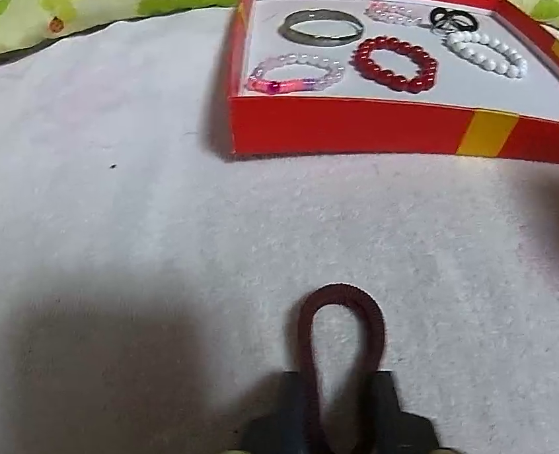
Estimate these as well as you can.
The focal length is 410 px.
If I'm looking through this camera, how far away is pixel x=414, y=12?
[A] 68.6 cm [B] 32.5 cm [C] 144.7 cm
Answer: B
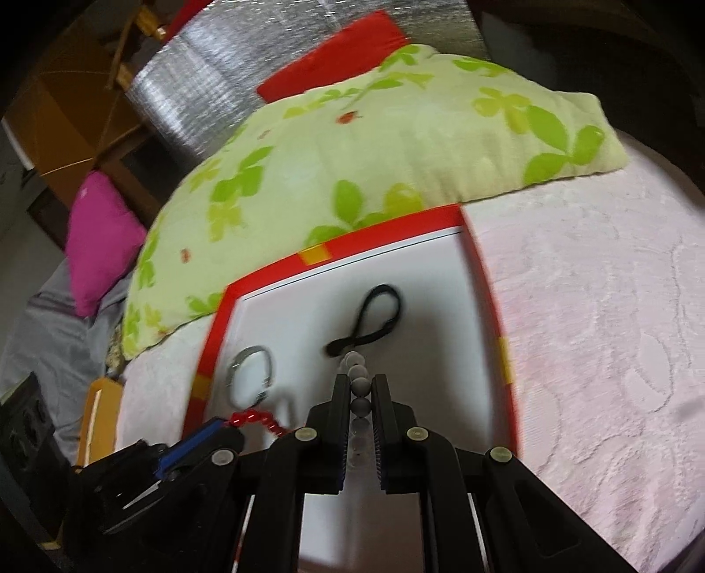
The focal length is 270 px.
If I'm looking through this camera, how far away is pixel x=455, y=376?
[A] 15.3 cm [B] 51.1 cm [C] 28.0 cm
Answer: A
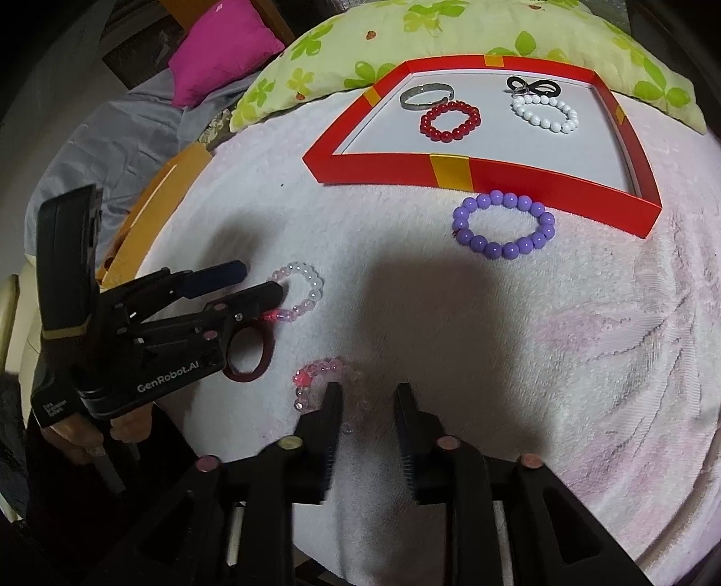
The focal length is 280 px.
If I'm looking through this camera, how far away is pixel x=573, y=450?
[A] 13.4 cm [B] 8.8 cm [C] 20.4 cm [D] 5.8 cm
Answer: B
